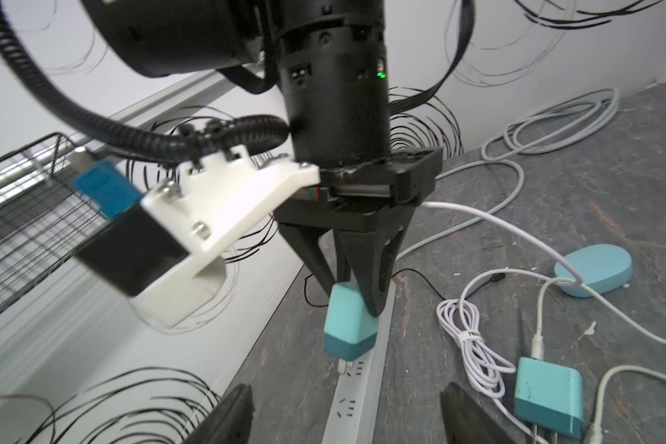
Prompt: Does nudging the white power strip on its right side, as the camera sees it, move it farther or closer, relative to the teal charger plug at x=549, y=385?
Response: Farther

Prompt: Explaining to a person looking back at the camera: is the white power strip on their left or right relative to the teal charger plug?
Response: Right

